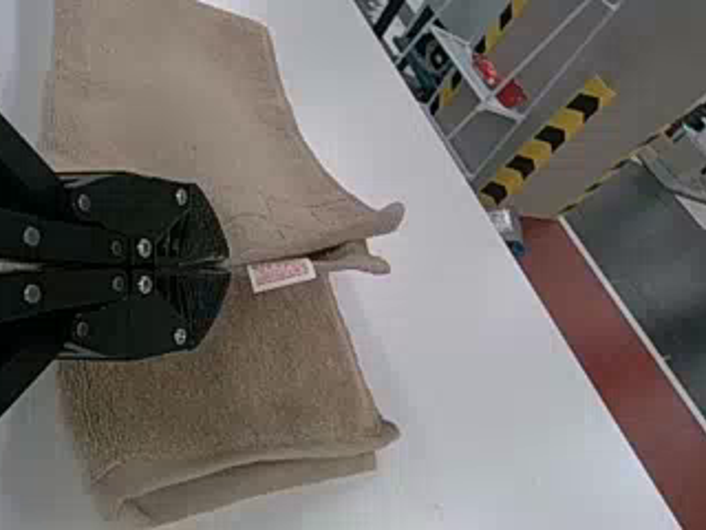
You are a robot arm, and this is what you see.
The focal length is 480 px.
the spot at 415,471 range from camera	30.2 cm
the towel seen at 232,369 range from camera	26.7 cm
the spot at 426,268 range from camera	43.6 cm
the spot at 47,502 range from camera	20.0 cm
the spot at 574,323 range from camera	228.5 cm
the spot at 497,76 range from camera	212.4 cm
